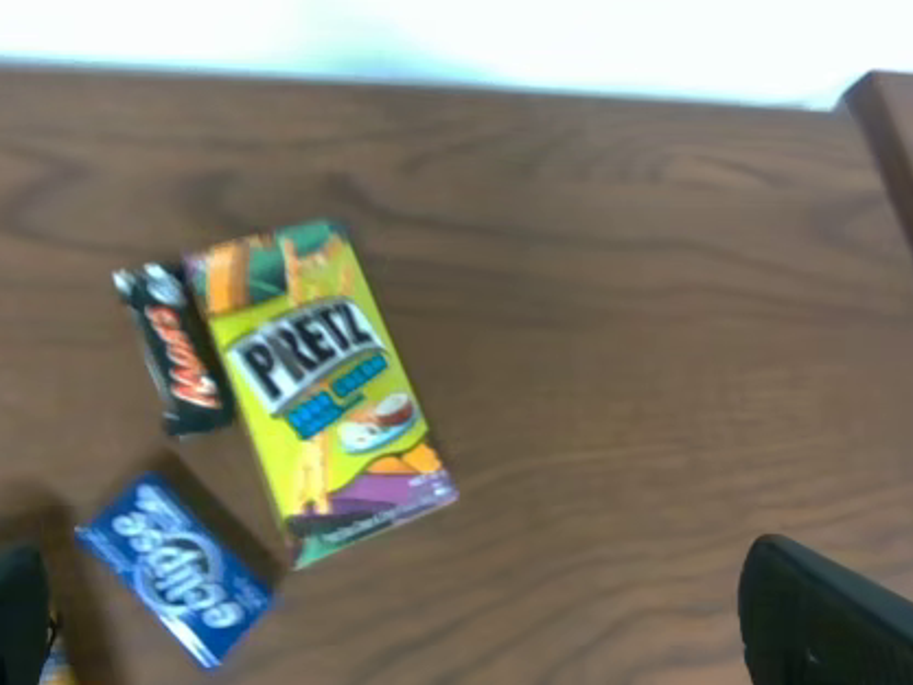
Operator: Are my fingertips within 35 cm of the blue packet? Return a boolean.
Robot: True
